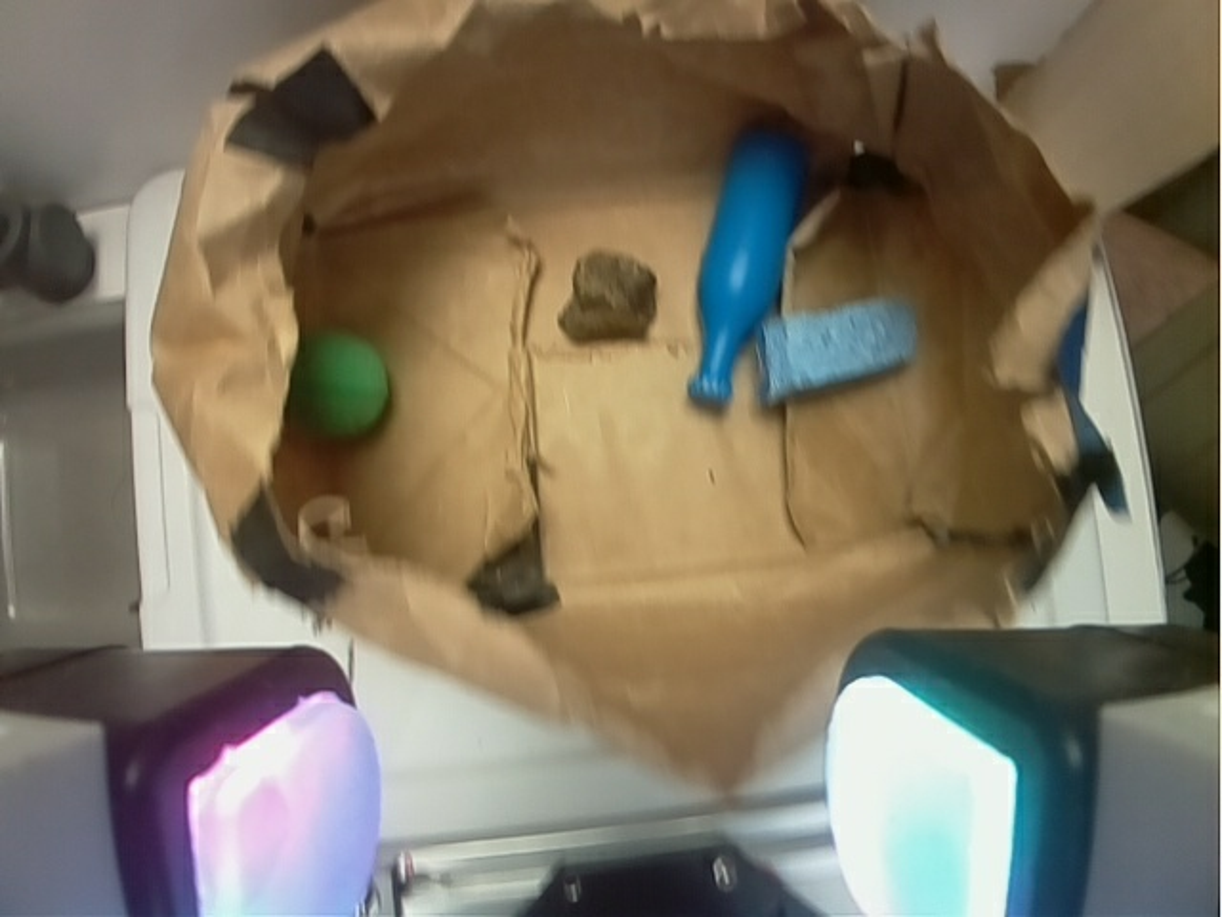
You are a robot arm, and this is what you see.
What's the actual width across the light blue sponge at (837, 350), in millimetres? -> 28mm or so.
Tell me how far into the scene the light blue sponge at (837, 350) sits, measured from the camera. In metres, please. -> Somewhere near 0.237m.
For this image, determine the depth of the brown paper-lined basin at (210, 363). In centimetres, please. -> That's 16.2cm.
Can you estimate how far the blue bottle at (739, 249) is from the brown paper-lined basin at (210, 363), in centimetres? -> I get 18.6cm.
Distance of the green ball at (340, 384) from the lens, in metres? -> Roughly 0.234m.
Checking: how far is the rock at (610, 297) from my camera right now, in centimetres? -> The camera is 23.9cm from the rock at (610, 297).
